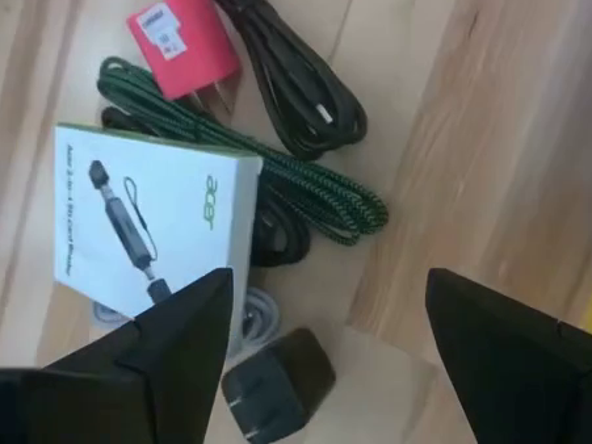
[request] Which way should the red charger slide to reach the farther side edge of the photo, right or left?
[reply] right
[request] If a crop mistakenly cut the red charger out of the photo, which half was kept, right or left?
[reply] right
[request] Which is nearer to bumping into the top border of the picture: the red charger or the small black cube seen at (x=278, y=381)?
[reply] the red charger
